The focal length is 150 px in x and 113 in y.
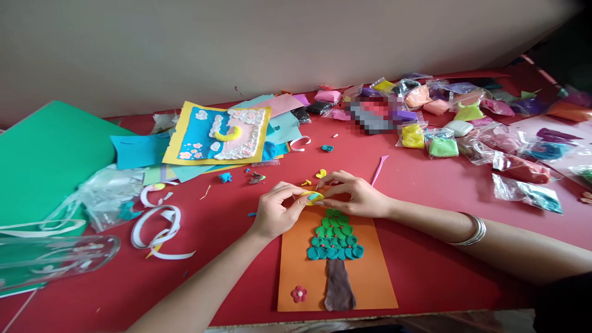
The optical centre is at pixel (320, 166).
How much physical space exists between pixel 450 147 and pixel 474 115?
12.0cm

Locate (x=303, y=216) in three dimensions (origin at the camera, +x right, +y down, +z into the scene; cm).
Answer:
(-2.9, 11.3, 25.0)

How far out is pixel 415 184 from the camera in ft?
0.875

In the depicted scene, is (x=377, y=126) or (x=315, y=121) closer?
(x=377, y=126)

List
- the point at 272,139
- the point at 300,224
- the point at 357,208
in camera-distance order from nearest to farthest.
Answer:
1. the point at 357,208
2. the point at 300,224
3. the point at 272,139

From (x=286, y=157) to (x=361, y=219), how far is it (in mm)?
220

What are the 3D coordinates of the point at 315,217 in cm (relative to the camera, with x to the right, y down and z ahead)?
(-0.8, 11.3, 24.8)

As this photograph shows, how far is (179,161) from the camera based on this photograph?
0.336m

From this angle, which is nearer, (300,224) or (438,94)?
(300,224)

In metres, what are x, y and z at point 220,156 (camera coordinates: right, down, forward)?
(-0.230, -0.030, 0.338)

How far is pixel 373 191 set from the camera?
0.696 feet

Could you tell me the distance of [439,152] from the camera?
28.6 centimetres

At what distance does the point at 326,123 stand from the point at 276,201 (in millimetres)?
284

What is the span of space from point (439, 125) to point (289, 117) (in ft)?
1.185

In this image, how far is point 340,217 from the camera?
24.1cm

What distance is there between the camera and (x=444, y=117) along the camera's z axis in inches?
13.77

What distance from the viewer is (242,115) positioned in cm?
37.9

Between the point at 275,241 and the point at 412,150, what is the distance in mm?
342

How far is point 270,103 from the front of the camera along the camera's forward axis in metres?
0.421

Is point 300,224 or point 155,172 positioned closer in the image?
point 300,224

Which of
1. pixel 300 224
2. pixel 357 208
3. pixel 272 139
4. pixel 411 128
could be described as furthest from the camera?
pixel 272 139

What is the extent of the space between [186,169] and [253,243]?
0.294m

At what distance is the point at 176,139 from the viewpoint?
13.08 inches
